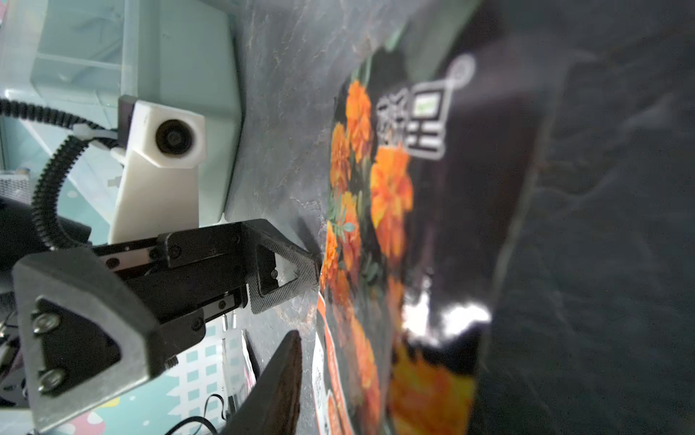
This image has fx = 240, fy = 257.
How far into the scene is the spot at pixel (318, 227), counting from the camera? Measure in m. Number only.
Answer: 0.151
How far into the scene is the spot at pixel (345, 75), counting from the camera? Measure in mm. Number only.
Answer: 118
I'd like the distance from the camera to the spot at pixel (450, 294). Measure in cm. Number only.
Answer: 7.4
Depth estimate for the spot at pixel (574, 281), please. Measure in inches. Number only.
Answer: 2.0
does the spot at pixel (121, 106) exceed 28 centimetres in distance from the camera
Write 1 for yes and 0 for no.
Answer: 0
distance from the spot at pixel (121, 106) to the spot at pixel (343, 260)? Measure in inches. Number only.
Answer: 6.2
